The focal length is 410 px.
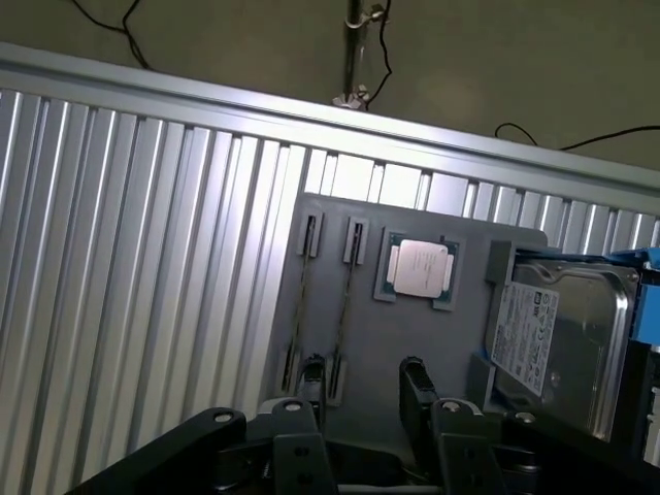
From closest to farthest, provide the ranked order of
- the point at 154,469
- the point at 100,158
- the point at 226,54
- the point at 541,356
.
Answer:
the point at 154,469, the point at 541,356, the point at 100,158, the point at 226,54

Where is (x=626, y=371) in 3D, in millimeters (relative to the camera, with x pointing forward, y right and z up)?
(181, 134, -54)

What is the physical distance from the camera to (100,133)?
332 millimetres

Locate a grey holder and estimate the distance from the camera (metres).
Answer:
(454,352), 0.327 metres

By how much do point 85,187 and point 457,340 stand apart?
0.330 m

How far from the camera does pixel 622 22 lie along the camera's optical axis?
1.172 m

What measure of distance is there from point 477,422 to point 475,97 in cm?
122.6

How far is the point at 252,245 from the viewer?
0.336m

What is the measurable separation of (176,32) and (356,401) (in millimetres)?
1189

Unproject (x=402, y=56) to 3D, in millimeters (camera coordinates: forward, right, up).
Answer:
(1153, 210, 561)

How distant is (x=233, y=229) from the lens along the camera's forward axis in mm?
336

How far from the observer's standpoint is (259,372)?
13.33 inches

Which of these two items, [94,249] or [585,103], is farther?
[585,103]

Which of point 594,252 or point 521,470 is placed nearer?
point 521,470

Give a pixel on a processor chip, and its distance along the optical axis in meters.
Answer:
[420,267], 0.313 meters

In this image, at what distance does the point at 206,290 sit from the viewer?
33.7 centimetres

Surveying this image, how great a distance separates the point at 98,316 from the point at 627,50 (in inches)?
58.89

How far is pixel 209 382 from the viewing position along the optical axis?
33.8 centimetres

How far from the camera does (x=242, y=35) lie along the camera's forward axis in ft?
3.742
